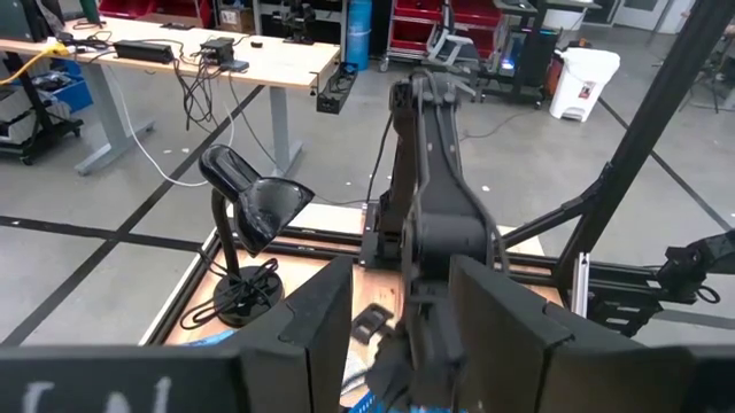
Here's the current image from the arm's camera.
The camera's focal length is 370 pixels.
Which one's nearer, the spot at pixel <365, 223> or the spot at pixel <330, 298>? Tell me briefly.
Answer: The spot at pixel <330, 298>, I think.
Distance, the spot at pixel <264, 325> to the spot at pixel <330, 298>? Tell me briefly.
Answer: Best guess: 0.6in.
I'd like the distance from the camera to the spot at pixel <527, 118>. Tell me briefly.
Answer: About 149.3in.
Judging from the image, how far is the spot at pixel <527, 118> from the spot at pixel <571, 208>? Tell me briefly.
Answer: My estimate is 137.6in.
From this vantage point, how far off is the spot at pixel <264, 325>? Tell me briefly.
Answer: Close to 2.5in.
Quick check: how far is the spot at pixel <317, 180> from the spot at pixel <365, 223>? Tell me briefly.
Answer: Just about 69.5in.
